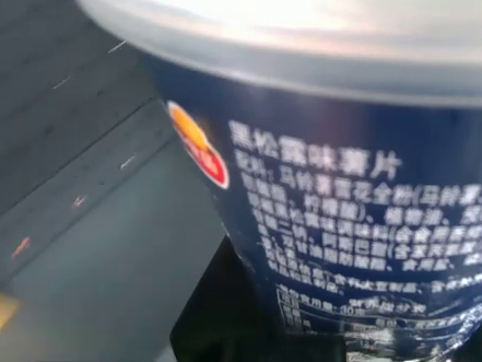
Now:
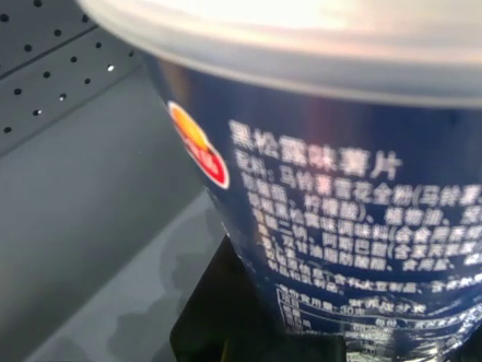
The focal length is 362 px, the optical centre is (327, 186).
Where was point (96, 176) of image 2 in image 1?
[141, 252]
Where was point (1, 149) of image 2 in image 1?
[58, 228]
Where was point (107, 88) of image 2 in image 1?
[148, 159]
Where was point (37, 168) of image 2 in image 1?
[89, 247]
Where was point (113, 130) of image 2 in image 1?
[154, 203]
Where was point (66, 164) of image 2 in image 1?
[114, 241]
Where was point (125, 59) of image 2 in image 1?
[162, 129]
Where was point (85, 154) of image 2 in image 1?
[131, 230]
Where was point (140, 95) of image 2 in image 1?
[177, 164]
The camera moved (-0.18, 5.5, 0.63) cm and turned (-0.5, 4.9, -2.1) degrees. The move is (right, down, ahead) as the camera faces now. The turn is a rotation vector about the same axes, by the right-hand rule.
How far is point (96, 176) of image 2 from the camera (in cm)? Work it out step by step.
Same point in image 1: (141, 252)
Lens distortion: small
Without the rotation = (141, 252) rotated by (0.5, -4.9, 2.1) degrees = (98, 244)
Shift in y = 244 - 176 = 68 px
Pixels from centre = 244 - 186 = 58 px
Depth = (focal length × move down - pixels from centre × move ahead) / shift = (362 × 5.5 - 58 × 0.63) / 68 = (1991 - 36.54) / 68 = 1954.46 / 68 = 28.7 cm
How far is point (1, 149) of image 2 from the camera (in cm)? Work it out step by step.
Same point in image 1: (58, 228)
Lens distortion: small
Without the rotation = (58, 228) rotated by (0.5, -4.9, 2.1) degrees = (5, 217)
Shift in y = 217 - 149 = 68 px
Pixels from centre = 217 - 186 = 31 px
Depth = (focal length × move down - pixels from centre × move ahead) / shift = (362 × 5.5 - 31 × 0.63) / 68 = (1991 - 19.53) / 68 = 1971.47 / 68 = 29.0 cm
